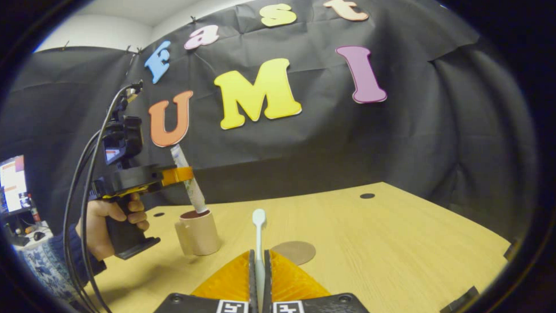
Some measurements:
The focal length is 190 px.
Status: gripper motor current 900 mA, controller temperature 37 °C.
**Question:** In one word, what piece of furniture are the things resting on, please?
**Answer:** Table

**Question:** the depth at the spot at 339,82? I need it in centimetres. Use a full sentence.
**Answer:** The spot at 339,82 appears at a camera distance of 64.9 centimeters.

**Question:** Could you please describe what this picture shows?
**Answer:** A hand-held gripper is near a beige cup on a wooden table, while another gripper with orange jaws holds a thin white item in front, and colourful letters hang on a black backdrop.

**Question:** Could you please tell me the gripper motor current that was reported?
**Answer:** The gripper motor current is 900 mA.

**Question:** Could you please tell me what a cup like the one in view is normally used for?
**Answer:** It is normally used for holding drinks.

